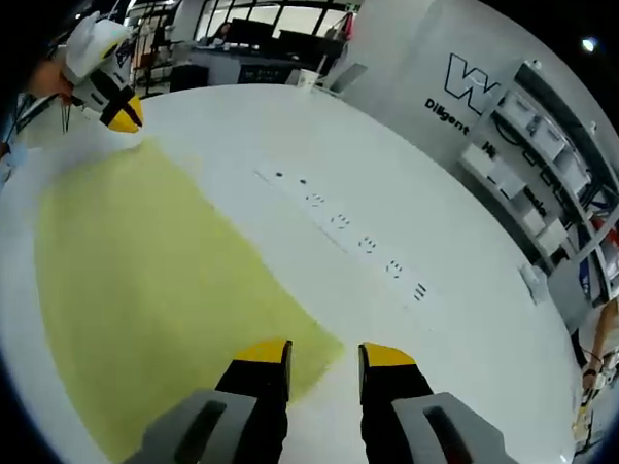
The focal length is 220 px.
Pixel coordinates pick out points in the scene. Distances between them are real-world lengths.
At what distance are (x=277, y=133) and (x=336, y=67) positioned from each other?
2.261m

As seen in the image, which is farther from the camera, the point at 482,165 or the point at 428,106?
the point at 428,106

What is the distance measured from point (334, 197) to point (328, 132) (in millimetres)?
233

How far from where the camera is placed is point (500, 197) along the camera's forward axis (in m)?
1.237

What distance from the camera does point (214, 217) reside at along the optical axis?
19.8 cm

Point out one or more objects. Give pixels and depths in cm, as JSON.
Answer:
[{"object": "power strip", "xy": [347, 233], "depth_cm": 24.7}]

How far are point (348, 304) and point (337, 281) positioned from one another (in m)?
0.024

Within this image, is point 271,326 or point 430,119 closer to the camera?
point 271,326

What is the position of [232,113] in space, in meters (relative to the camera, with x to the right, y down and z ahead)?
(-0.159, -0.242, 0.378)

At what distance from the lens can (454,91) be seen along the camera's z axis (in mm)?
1481

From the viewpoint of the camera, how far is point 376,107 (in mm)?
1996

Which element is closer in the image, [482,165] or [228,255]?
[228,255]

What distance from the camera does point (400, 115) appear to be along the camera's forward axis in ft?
6.498

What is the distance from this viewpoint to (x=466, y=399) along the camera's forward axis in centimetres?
13.8

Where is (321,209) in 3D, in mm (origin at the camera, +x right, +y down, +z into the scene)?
(15, -27, 260)

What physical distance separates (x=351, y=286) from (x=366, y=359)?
0.119m

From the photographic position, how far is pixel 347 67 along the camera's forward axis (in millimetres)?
1819

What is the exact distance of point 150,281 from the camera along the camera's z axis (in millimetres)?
135
